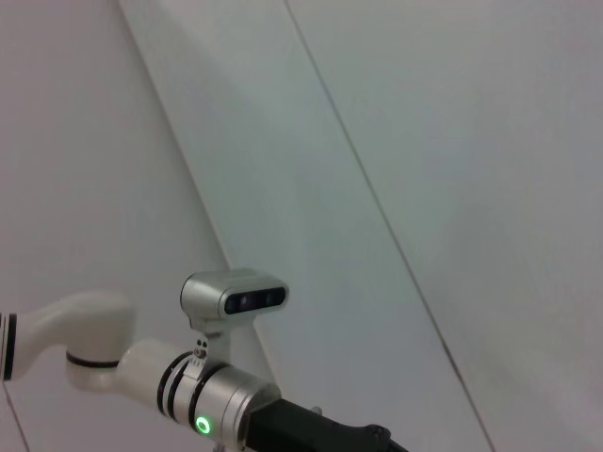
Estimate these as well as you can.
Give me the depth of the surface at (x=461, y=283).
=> I'd say 26.6 inches.
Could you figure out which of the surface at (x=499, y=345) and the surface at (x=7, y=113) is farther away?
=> I'd go with the surface at (x=7, y=113).
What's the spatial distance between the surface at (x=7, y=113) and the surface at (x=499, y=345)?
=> About 31.5 inches apart.
